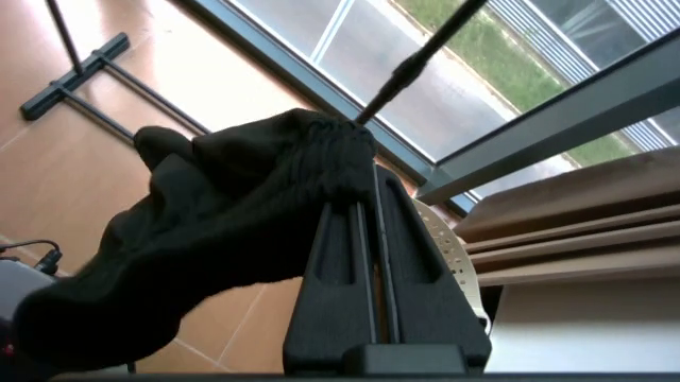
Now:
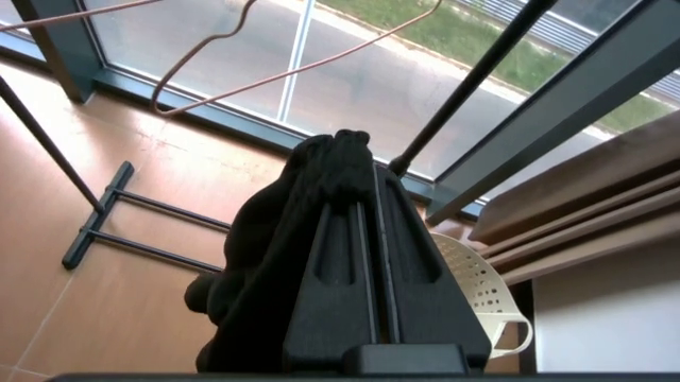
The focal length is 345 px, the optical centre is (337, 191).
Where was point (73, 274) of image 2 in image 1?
[29, 126]
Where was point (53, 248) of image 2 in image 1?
[16, 91]
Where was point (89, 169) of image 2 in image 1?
[83, 26]
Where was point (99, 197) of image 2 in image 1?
[82, 58]
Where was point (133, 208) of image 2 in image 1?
[116, 83]
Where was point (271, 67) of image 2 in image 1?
out of view
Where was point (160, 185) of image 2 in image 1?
[154, 71]
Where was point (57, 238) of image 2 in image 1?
[27, 83]
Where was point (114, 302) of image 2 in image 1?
[66, 165]
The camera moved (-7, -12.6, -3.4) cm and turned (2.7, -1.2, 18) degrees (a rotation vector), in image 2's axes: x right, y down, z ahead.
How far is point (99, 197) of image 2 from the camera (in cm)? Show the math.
Same point in image 1: (82, 58)
Lens distortion: small
Without the rotation = (82, 58) rotated by (-2.7, 1.2, -18) degrees = (71, 159)
Disparity in y = 159 - 197 = -38 px
Pixels from centre = 159 - 191 = -32 px
Depth = (focal length · move down - pixels from centre · move ahead) / disparity = (345 · (-12.6) - (-32) · (-3.4)) / (-38) = (-4347 - 108.8) / (-38) = -4455.8 / (-38) = 117.3 cm
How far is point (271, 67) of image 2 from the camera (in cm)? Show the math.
Same point in image 1: out of view, so can't triangulate
Depth by eye ≈ 122.7 cm
